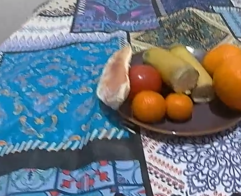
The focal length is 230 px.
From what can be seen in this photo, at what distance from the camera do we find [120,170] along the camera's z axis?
0.216m

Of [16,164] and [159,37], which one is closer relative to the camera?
[16,164]

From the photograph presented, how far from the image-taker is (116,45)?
16.18 inches

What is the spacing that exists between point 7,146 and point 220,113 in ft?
0.880

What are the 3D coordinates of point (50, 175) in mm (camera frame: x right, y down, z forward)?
(-77, 76, 221)

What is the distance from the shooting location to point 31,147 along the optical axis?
0.832ft

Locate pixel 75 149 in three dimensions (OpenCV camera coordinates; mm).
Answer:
(-52, 55, 248)

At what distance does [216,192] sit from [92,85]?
21.6cm

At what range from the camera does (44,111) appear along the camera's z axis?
295 mm

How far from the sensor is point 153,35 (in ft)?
1.510

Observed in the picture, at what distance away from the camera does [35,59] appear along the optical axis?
39.6 cm

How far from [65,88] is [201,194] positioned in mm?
231

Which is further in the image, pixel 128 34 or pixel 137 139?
pixel 128 34

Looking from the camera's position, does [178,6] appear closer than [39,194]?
No

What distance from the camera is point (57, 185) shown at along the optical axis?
21.2cm

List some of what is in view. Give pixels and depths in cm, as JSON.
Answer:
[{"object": "patchwork tablecloth", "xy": [38, 94], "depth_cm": 31.2}]

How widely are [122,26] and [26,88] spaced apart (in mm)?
275

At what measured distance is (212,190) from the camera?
19.2cm
